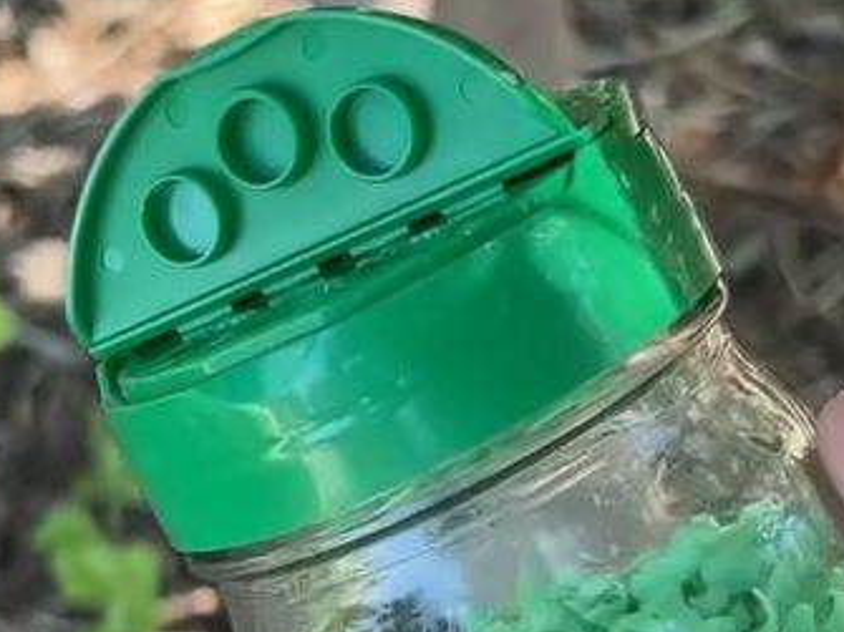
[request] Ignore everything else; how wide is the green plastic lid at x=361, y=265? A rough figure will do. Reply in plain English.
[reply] Maybe 70 mm.
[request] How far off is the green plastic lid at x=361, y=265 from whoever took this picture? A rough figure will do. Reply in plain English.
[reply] Roughly 396 mm.
